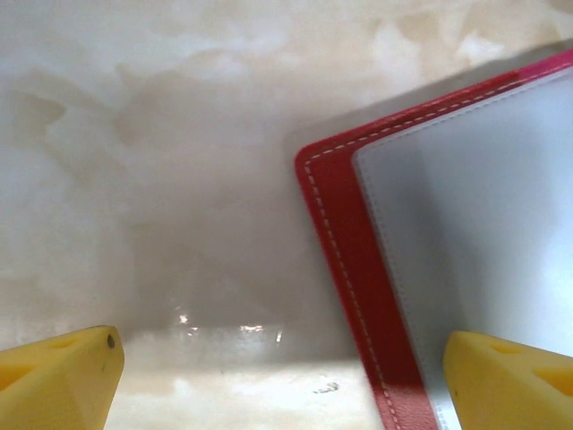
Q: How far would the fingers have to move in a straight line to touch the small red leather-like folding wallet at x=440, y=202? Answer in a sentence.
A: The separation between the fingertips and the small red leather-like folding wallet at x=440, y=202 measures 5.6 centimetres.
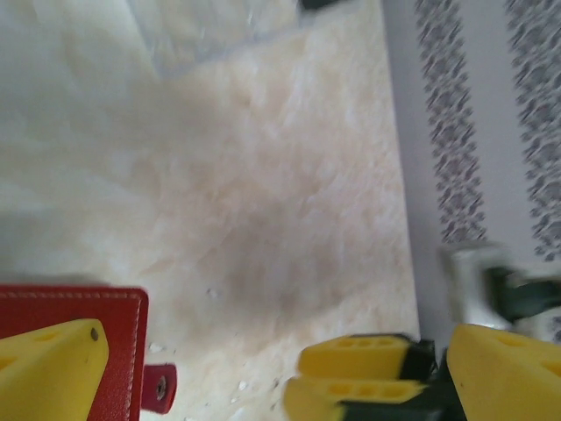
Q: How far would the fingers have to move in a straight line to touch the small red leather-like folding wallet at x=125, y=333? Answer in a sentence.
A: The separation between the fingertips and the small red leather-like folding wallet at x=125, y=333 measures 6.3 centimetres.
